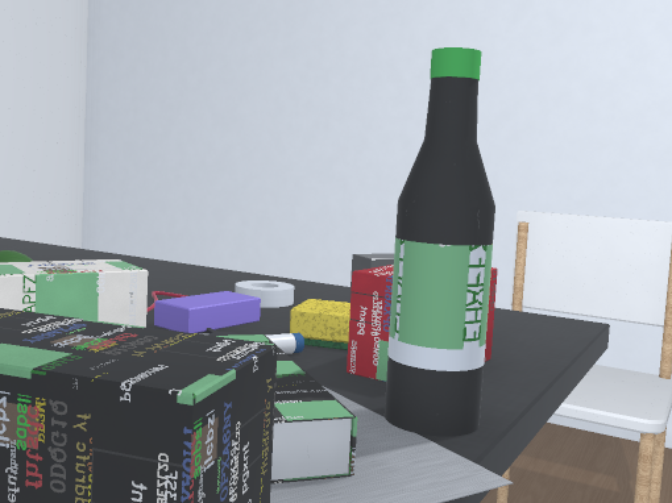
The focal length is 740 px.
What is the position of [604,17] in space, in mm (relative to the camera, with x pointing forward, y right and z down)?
(2701, 977, -853)

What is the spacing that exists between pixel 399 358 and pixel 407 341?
1.3cm

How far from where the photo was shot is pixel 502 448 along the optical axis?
1.509 feet

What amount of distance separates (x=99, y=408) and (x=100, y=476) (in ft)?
0.065

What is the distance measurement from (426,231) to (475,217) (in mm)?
29

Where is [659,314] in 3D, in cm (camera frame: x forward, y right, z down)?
(188.4, 81.0, 15.6)

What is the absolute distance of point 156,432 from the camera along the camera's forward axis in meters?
0.208

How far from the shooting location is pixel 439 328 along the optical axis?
44.0 centimetres

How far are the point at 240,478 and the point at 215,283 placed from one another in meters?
0.715

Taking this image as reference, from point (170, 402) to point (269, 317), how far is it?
0.552 m

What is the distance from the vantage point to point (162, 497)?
21.0 centimetres

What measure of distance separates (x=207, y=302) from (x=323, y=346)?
0.125 metres

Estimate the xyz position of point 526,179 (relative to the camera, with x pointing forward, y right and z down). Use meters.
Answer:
(2.878, 0.736, -0.278)

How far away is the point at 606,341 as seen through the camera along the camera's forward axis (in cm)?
82.6

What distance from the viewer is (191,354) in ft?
0.805

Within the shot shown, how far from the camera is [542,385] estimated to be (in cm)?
57.3

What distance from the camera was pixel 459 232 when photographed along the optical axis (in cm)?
43.4

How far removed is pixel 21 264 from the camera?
1.781 feet
